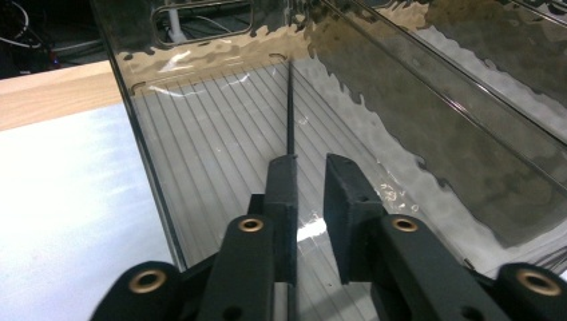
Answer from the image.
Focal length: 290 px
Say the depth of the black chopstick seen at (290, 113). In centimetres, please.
24.5 centimetres
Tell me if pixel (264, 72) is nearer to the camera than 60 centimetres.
yep
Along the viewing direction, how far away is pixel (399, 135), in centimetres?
19.8 centimetres
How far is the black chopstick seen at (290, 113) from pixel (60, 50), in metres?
1.496 metres
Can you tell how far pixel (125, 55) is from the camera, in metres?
0.227 metres
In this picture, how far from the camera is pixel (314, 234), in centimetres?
18.1 centimetres
